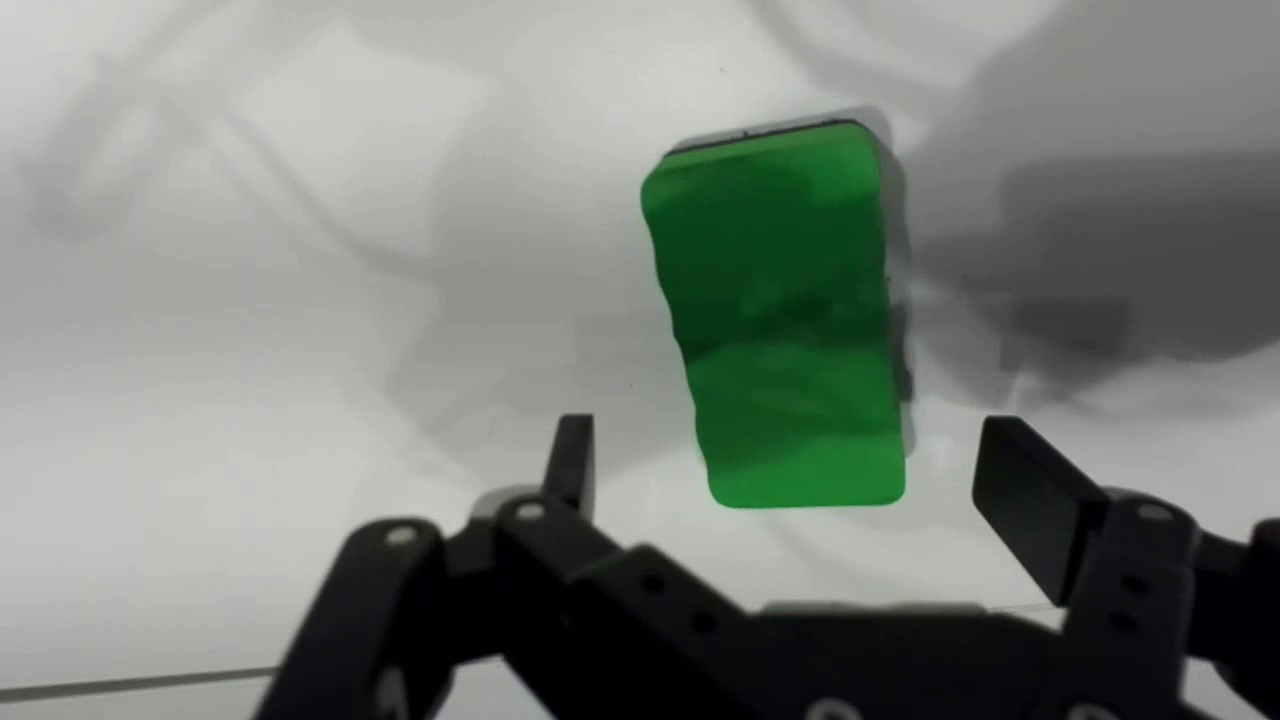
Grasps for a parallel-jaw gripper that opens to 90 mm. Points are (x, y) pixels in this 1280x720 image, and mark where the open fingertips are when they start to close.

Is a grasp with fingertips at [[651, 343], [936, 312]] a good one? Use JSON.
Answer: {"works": true}

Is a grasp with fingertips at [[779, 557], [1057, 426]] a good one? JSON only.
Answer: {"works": false, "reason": "slips"}

